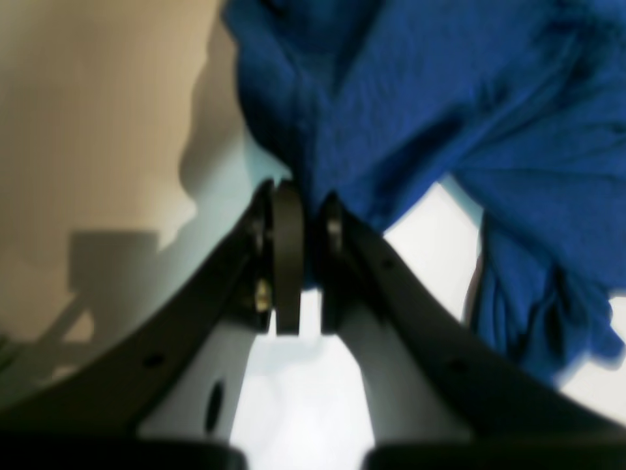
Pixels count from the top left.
> I'd like to know how much farther the spot at pixel (128, 57) is than the spot at pixel (404, 373) from where the camera is. In cm, please. Format: JSON
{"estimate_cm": 12.7}
> what's the real distance the spot at pixel (570, 294) to the spot at pixel (128, 57)
In cm, please. Format: JSON
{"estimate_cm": 27.6}
> how far away is the spot at pixel (304, 442) from the camera in this shot
In cm, please. Format: JSON
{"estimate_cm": 21.5}
> Depth estimate for the spot at pixel (160, 130), please. In cm, please. Format: JSON
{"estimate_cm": 19.3}
